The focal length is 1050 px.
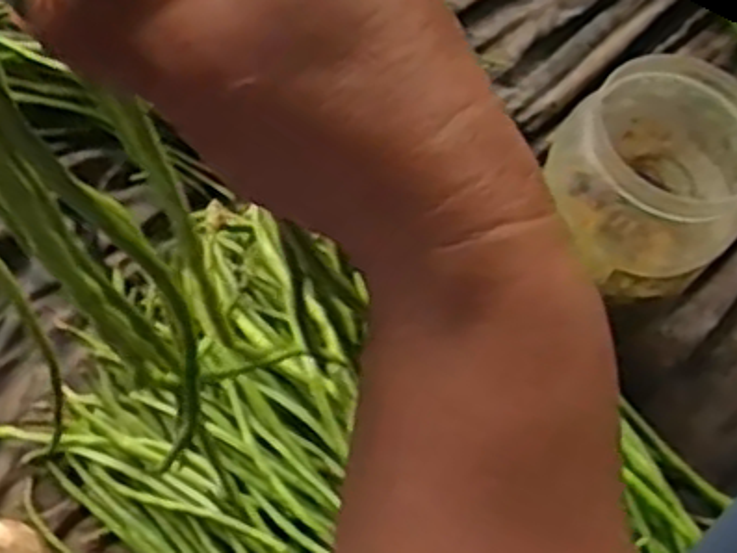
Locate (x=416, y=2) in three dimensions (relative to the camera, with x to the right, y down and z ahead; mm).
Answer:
(10, -56, 214)

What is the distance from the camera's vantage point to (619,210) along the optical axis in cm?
60.4

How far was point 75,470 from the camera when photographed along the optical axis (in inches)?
28.04

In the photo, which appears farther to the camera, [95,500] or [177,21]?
[95,500]

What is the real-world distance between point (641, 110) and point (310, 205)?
0.471 meters

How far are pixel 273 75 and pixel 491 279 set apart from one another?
60 millimetres

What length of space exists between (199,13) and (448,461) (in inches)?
4.13

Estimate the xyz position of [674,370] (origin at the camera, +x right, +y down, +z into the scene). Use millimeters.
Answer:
(209, 64, 716)

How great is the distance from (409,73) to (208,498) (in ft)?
1.580

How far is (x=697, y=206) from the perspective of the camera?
542mm

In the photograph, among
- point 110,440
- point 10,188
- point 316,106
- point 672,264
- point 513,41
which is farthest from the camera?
point 513,41

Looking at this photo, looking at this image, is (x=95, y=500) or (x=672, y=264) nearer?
(x=672, y=264)

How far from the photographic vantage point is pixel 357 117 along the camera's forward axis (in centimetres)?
20.7

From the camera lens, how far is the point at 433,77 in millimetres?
211

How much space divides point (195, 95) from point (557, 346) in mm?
91

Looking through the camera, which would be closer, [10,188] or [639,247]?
[10,188]

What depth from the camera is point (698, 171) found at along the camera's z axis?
661 mm

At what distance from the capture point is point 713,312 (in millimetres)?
727

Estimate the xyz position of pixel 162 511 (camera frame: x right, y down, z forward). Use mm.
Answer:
(-132, 150, 667)

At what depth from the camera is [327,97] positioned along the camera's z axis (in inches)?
8.16

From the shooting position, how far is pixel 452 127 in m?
0.210

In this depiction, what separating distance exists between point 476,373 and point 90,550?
1.825ft

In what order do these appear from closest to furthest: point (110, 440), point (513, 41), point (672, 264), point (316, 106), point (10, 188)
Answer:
point (316, 106), point (10, 188), point (672, 264), point (110, 440), point (513, 41)
